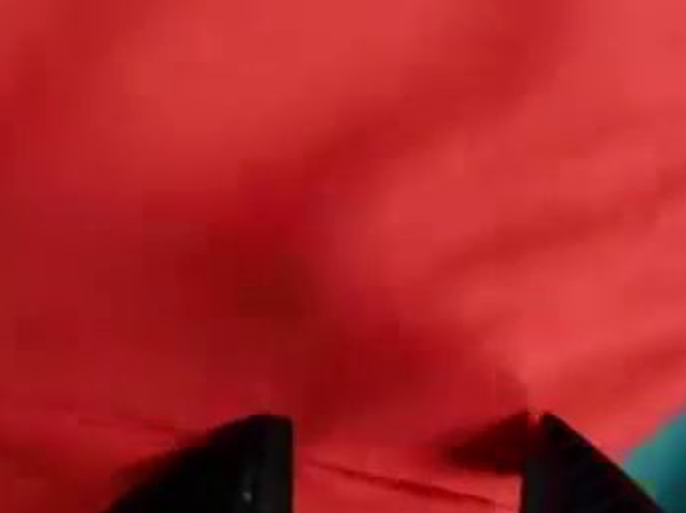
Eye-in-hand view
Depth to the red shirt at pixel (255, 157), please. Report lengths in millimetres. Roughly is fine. It's about 133 millimeters away.
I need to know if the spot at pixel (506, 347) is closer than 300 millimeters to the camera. Yes
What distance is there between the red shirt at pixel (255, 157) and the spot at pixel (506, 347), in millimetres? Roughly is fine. My estimate is 49 millimeters.
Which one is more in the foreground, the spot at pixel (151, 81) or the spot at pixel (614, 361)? The spot at pixel (151, 81) is closer.
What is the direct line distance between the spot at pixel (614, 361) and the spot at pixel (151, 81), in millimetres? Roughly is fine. Estimated: 87 millimeters.
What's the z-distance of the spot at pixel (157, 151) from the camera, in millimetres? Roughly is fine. Close to 130 millimeters.
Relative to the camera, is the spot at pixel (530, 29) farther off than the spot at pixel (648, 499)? Yes
